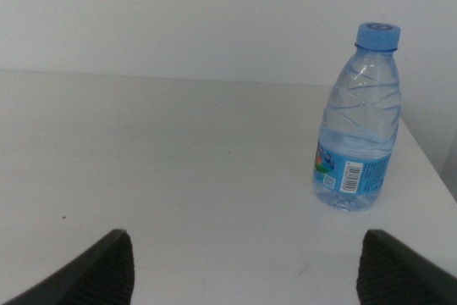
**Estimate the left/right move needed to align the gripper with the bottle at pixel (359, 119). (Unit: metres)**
right 0.101 metres

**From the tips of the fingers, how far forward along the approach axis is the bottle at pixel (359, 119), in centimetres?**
20.8 centimetres

